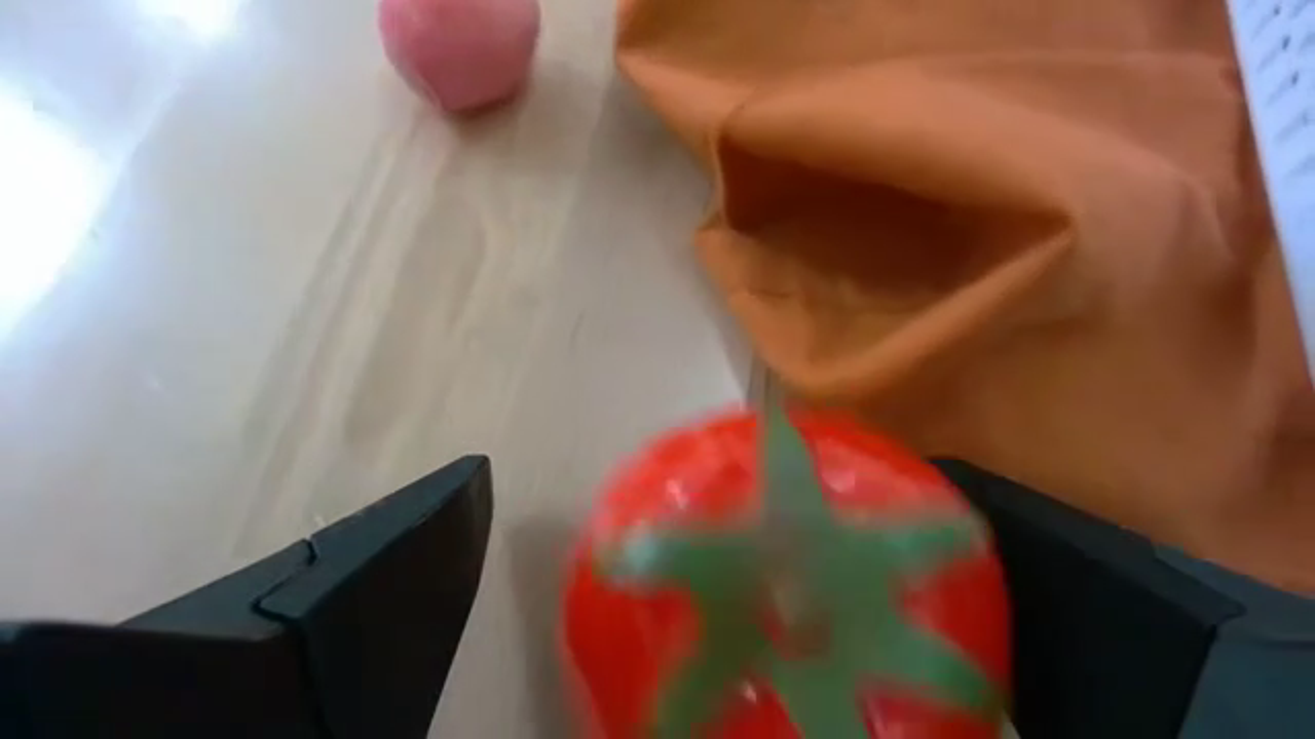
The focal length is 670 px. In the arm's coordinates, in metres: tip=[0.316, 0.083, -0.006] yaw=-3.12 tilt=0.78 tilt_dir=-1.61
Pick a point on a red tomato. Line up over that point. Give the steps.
Red tomato: pixel (687, 489)
Spot straight below the gripper: (723, 491)
Error right in the image ≈ -0.008 m
Error up in the image ≈ -0.008 m
Image right, in the arm's axes = (cos(yaw), sin(yaw)) = (cos(-3.12), sin(-3.12)) = (-1.000, -0.022)
Image up, in the arm's axes = (-sin(yaw), cos(yaw)) = (0.022, -1.000)
Move = error right × image right + error up × image up = -0.008 × (-1.000, -0.022) + (-0.008) × (0.022, -1.000) = (0.008, 0.008) m
Goal = tip + move = (0.316, 0.083) + (0.008, 0.008) = (0.324, 0.091) m
Length of the move = √(0.008² + 0.008²) = 0.011 m
Already lined up (within 0.02 m)? 0.011 < 0.02, so yes
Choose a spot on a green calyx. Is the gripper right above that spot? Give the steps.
Green calyx: pixel (806, 567)
Spot straight below the gripper: (723, 491)
Error right in the image ≈ 0.005 m
Error up in the image ≈ -0.017 m
Image right, in the arm's axes = (cos(yaw), sin(yaw)) = (cos(-3.12), sin(-3.12)) = (-1.000, -0.022)
Image up, in the arm's axes = (-sin(yaw), cos(yaw)) = (0.022, -1.000)
Move = error right × image right + error up × image up = 0.005 × (-1.000, -0.022) + (-0.017) × (0.022, -1.000) = (-0.005, 0.017) m
Goal = tip + move = (0.316, 0.083) + (-0.005, 0.017) = (0.311, 0.100) m
Length of the move = √((-0.005)² + 0.017²) = 0.018 m
Lined up (within 0.02 m)? 0.018 < 0.02, so yes
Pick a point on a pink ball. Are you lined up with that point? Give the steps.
Pink ball: pixel (459, 42)
Spot straight below the gripper: (723, 491)
Error right in the image ≈ -0.051 m
Error up in the image ≈ 0.086 m
Image right, in the arm's axes = (cos(yaw), sin(yaw)) = (cos(-3.12), sin(-3.12)) = (-1.000, -0.022)
Image up, in the arm's axes = (-sin(yaw), cos(yaw)) = (0.022, -1.000)
Move = error right × image right + error up × image up = -0.051 × (-1.000, -0.022) + 0.086 × (0.022, -1.000) = (0.053, -0.085) m
Goal = tip + move = (0.316, 0.083) + (0.053, -0.085) = (0.369, -0.002) m
Length of the move = √(0.053² + (-0.085)²) = 0.100 m
Lined up (within 0.02 m)? 0.100 ≥ 0.02, so no
